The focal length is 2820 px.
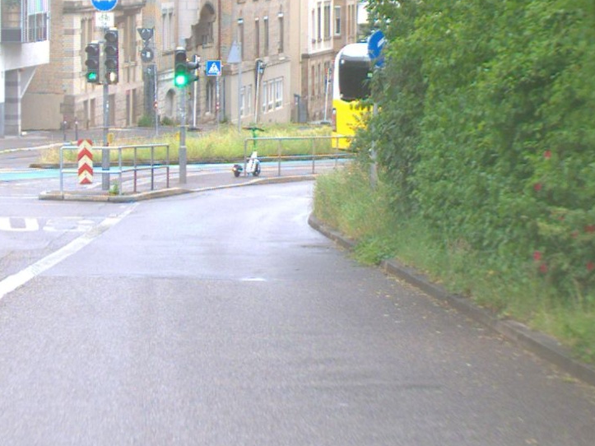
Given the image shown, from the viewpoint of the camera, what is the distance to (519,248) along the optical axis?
2384 cm

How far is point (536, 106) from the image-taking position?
2289 cm

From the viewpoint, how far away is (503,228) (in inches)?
966

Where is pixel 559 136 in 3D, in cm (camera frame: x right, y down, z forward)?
(209, -69, 2263)

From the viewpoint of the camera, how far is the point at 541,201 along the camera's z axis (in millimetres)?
22587

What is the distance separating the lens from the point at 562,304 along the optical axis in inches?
842

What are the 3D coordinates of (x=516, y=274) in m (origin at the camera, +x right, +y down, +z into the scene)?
(1.82, 0.42, 23.56)

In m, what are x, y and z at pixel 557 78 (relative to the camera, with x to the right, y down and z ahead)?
(2.09, -1.15, 22.68)

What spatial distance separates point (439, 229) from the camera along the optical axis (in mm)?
31884

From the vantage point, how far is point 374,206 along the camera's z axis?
38378 millimetres

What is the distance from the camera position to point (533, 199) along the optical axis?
23.1 meters

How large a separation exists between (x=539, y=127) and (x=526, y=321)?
2363mm

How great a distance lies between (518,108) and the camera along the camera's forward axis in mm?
23508
